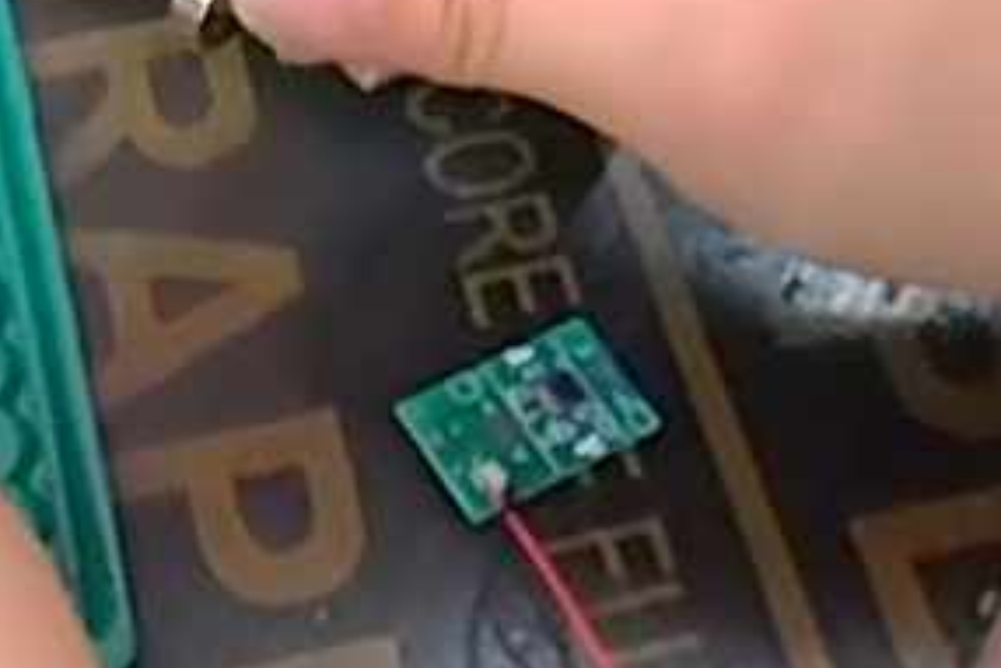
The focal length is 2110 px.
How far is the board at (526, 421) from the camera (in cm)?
28.9
